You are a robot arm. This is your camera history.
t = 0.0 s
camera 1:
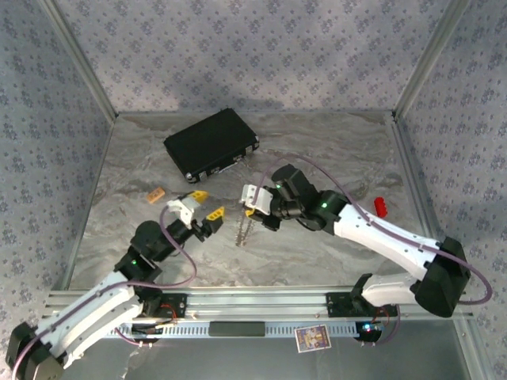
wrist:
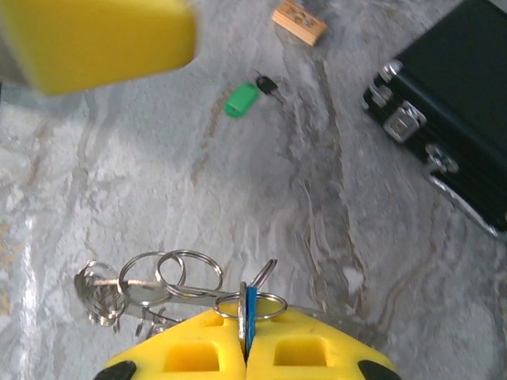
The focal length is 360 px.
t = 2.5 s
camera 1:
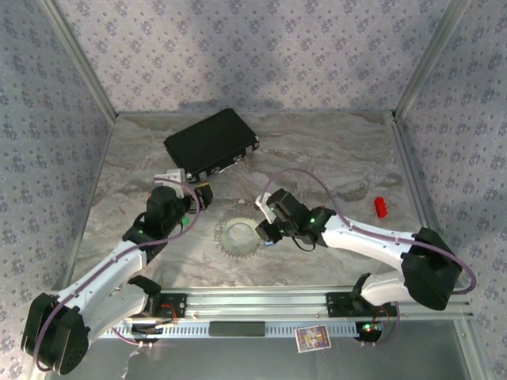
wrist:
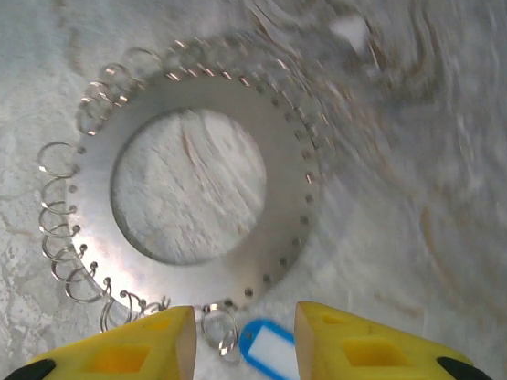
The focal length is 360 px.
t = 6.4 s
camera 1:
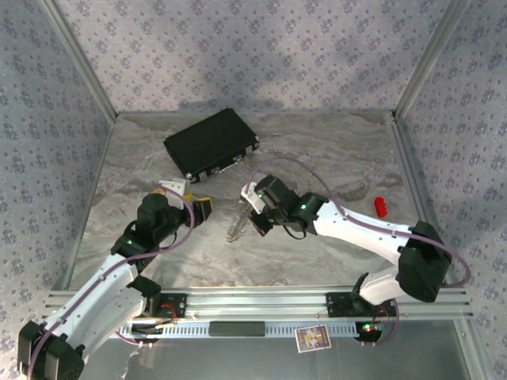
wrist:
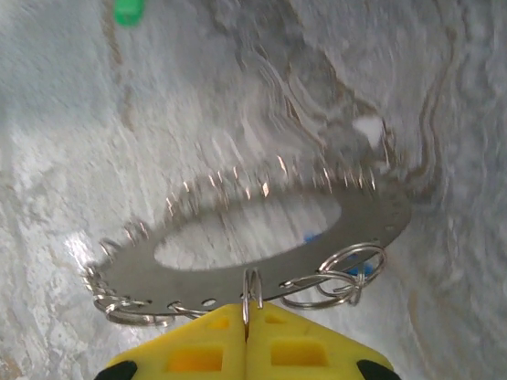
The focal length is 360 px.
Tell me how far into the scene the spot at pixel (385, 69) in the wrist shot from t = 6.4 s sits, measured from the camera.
24.6 cm
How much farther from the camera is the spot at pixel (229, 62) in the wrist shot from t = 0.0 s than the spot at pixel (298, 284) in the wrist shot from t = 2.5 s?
21.0 cm
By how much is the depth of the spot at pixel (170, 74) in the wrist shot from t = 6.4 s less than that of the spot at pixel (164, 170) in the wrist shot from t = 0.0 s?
6.7 cm
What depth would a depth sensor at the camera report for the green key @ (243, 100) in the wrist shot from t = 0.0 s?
36.7 cm
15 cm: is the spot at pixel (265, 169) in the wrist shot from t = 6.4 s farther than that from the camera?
yes
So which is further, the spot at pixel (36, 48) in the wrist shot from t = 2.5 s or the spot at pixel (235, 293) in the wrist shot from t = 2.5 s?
the spot at pixel (36, 48) in the wrist shot from t = 2.5 s
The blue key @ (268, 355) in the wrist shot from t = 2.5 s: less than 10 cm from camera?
no
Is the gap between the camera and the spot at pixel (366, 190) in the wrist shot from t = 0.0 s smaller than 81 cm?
yes
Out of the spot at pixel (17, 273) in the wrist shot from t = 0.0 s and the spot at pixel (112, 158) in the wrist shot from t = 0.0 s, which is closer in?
the spot at pixel (17, 273) in the wrist shot from t = 0.0 s
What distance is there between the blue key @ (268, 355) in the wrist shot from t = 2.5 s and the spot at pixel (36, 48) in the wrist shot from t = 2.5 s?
23.1 cm
